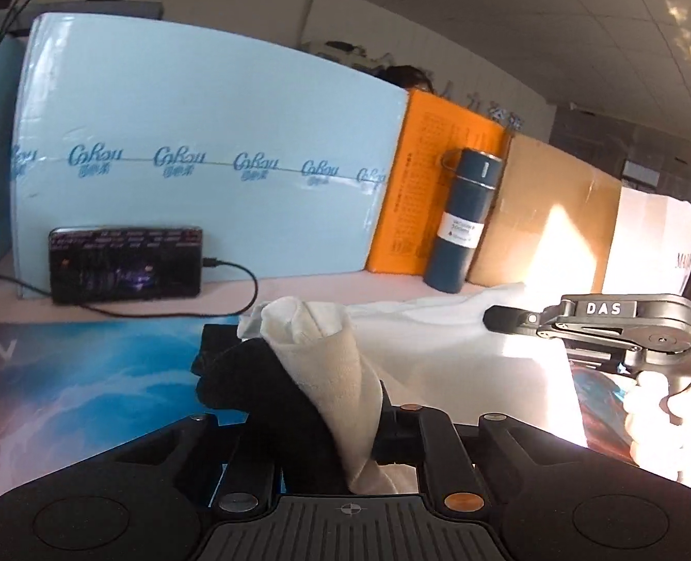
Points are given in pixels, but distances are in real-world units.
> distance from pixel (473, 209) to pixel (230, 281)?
35.1 centimetres.
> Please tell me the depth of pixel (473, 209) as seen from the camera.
53.5 centimetres.
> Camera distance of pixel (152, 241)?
34.0 centimetres.
